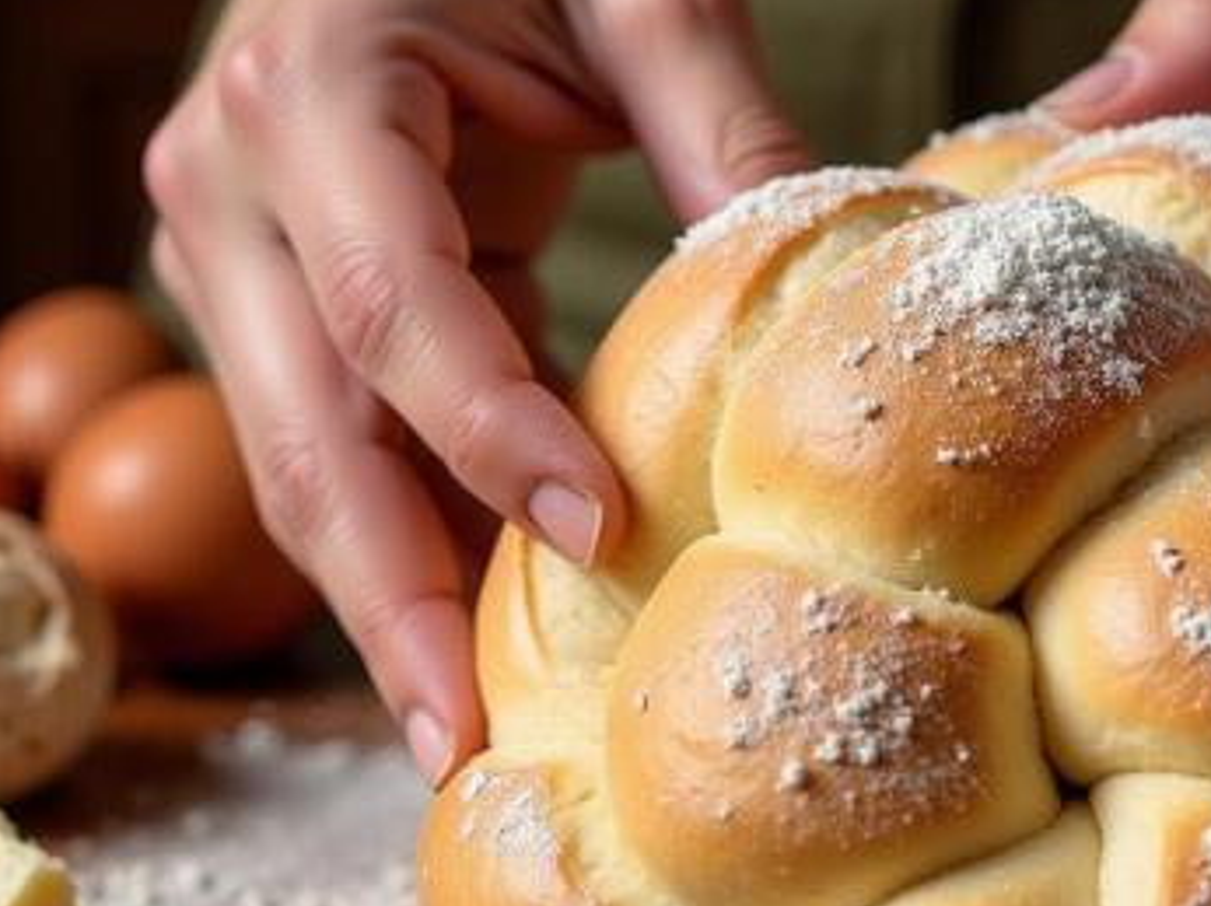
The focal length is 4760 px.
1. What's your best estimate of how long the brown egg at pixel <173, 526> is in inches?
~2.2 inches.
2. Is the brown egg at pixel <173, 526> more than 2.7 inches wide, edge to edge? Yes or no?
No.
